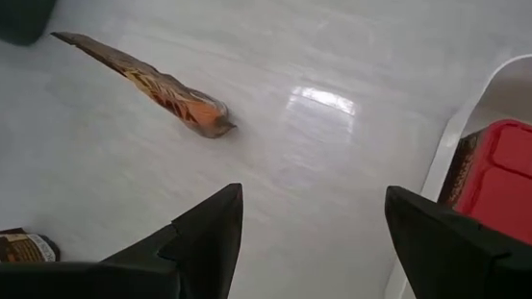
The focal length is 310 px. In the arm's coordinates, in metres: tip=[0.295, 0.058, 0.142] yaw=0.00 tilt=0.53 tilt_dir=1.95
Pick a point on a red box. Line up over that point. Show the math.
Red box: at (519, 170)
Going straight down, the gripper lands at: (337, 189)
Gap right in the image ≈ 0.094 m
Gap up in the image ≈ 0.012 m
Image right, in the arm's axes = (cos(yaw), sin(yaw)) = (cos(0.00), sin(0.00)) = (1.000, 0.000)
Image up, in the arm's axes = (-sin(yaw), cos(yaw)) = (0.000, 1.000)
Move = gap right × image right + gap up × image up = 0.094 × (1.000, 0.000) + 0.012 × (0.000, 1.000) = (0.094, 0.012) m
New position = tip + move = (0.295, 0.058) + (0.094, 0.012) = (0.389, 0.070) m
Distance to move = √(0.094² + 0.012²) = 0.095 m
Lined up before the move (within 0.02 m)? 0.095 ≥ 0.02, so no
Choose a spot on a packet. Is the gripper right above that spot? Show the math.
Packet: at (167, 94)
Going straight down, the gripper lands at: (337, 189)
Gap right in the image ≈ -0.106 m
Gap up in the image ≈ 0.062 m
Image right, in the arm's axes = (cos(yaw), sin(yaw)) = (cos(0.00), sin(0.00)) = (1.000, 0.000)
Image up, in the arm's axes = (-sin(yaw), cos(yaw)) = (0.000, 1.000)
Move = gap right × image right + gap up × image up = -0.106 × (1.000, 0.000) + 0.062 × (0.000, 1.000) = (-0.106, 0.062) m
New position = tip + move = (0.295, 0.058) + (-0.106, 0.062) = (0.189, 0.120) m
Distance to move = √((-0.106)² + 0.062²) = 0.123 m
Lined up (within 0.02 m)? 0.123 ≥ 0.02, so no
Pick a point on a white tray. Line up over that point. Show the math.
White tray: at (519, 92)
Going straight down, the gripper lands at: (337, 189)
Gap right in the image ≈ 0.120 m
Gap up in the image ≈ 0.064 m
Image right, in the arm's axes = (cos(yaw), sin(yaw)) = (cos(0.00), sin(0.00)) = (1.000, 0.000)
Image up, in the arm's axes = (-sin(yaw), cos(yaw)) = (0.000, 1.000)
Move = gap right × image right + gap up × image up = 0.120 × (1.000, 0.000) + 0.064 × (0.000, 1.000) = (0.120, 0.064) m
New position = tip + move = (0.295, 0.058) + (0.120, 0.064) = (0.415, 0.122) m
Distance to move = √(0.120² + 0.064²) = 0.136 m
Lined up before the move (within 0.02 m)? 0.136 ≥ 0.02, so no
